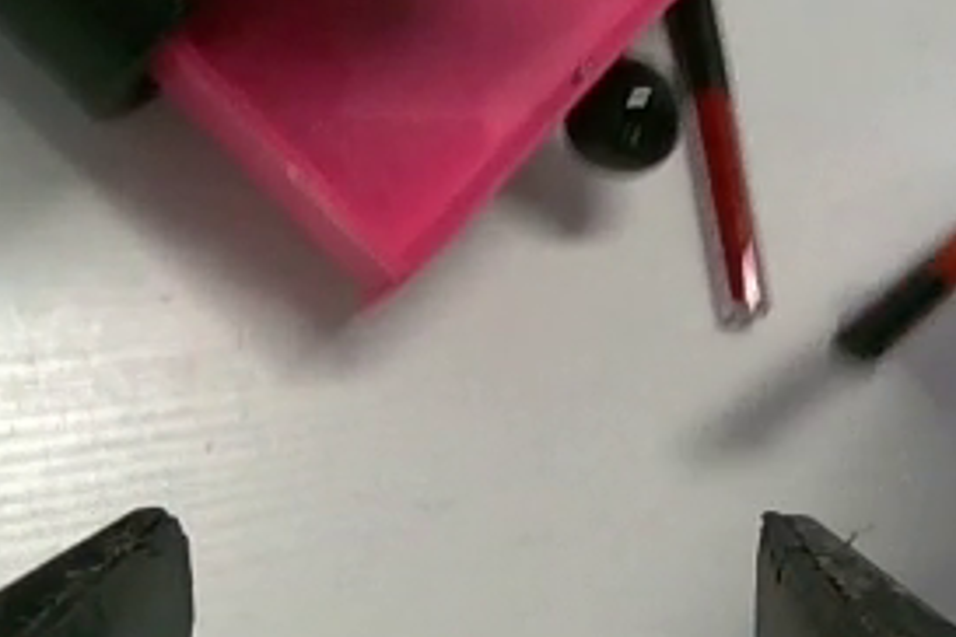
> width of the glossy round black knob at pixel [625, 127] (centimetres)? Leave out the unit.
2.8
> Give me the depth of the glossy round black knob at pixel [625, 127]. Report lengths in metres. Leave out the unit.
0.335
